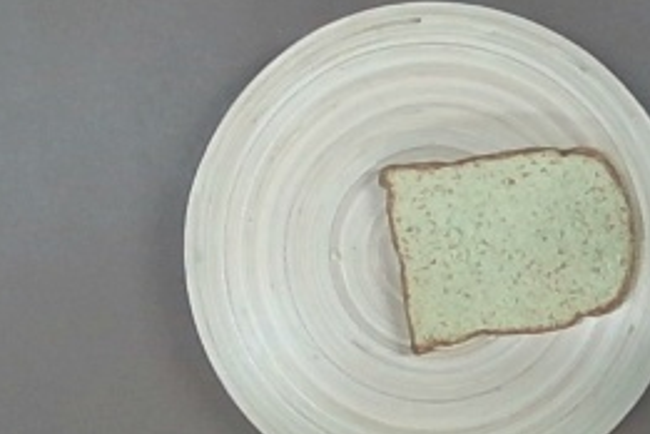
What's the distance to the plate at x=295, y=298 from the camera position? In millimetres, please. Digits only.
608
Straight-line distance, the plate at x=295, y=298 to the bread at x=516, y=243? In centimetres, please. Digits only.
14.2
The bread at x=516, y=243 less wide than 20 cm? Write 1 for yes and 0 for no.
1
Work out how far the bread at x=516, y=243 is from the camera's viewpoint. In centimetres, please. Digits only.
58.5
